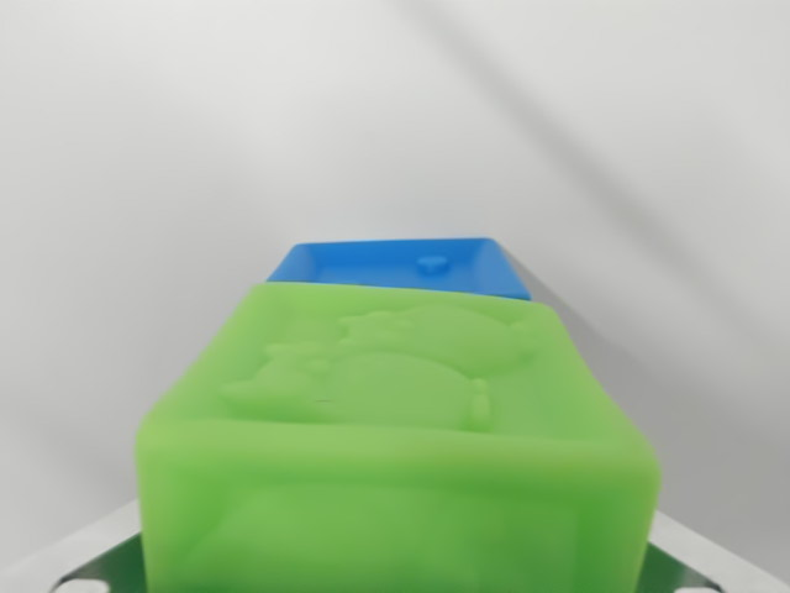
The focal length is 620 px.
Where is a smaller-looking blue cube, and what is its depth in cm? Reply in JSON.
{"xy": [432, 264], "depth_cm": 14.5}
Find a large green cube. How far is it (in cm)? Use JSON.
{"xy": [475, 482], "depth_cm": 6.7}
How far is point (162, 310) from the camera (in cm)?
16.8
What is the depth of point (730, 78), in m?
0.15
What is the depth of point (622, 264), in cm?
16.6
